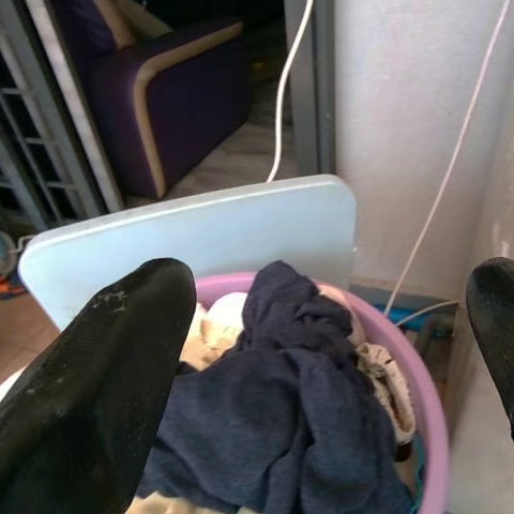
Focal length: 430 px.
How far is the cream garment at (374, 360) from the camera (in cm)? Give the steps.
Actual span ≈ 15.7 cm
Edge pixels: (337, 289), (413, 433)
Apparent span = sqrt((413 - 337)^2 + (433 - 289)^2) = 163 px
Depth = focal length * actual span / apparent span = 430 * 15.7 / 163 = 41.4 cm
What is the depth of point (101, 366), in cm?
6.2
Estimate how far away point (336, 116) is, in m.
0.95
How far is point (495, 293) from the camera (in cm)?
9.1
